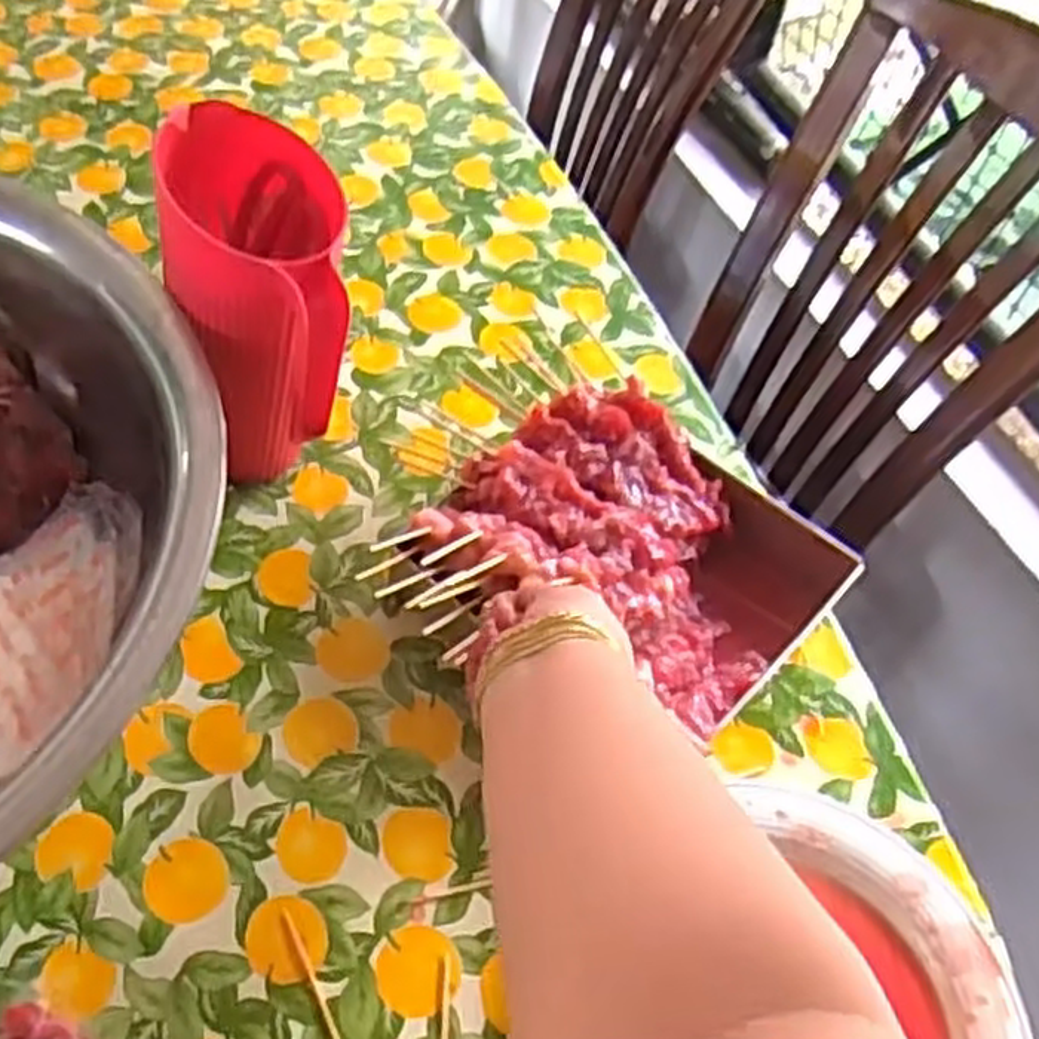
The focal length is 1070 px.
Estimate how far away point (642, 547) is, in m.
0.688
